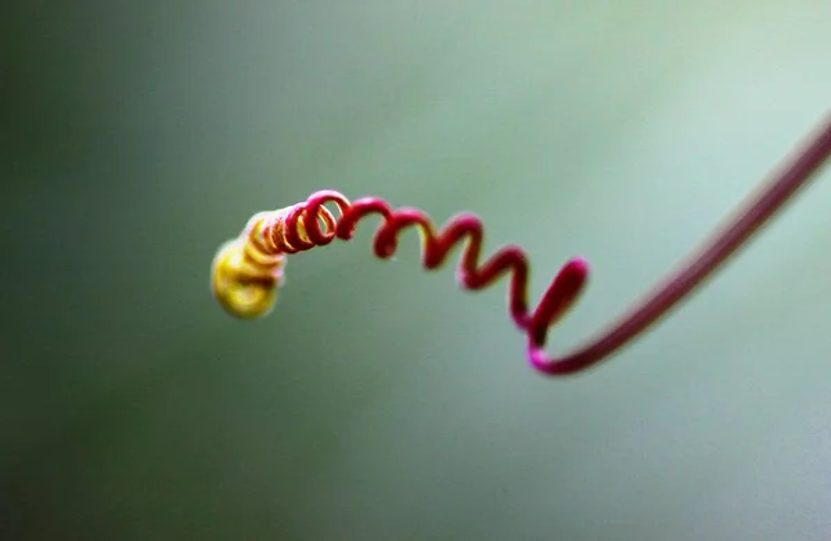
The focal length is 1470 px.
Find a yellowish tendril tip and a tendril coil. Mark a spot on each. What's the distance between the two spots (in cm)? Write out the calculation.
Yellowish tendril tip: pixel (245, 278), depth ≈ 10.5 cm
Tendril coil: pixel (320, 226), depth ≈ 10.1 cm
Gap in the image plane ≈ 0.7 cm
Depth gap = 10.5 - 10.1 = 0.4 cm
Total distance = √(gap in the image plane² + depth gap²) = √(0.7² + 0.4²) = 0.8 cm
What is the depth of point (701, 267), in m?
0.077
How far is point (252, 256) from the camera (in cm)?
10.3
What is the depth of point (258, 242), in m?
0.101
